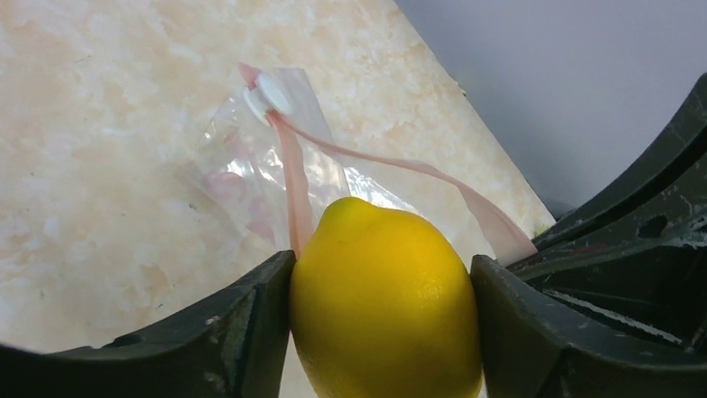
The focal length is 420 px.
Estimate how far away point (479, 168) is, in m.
0.52
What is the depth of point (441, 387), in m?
0.12
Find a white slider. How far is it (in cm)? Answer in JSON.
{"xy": [264, 98], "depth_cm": 36.1}
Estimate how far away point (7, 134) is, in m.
0.25
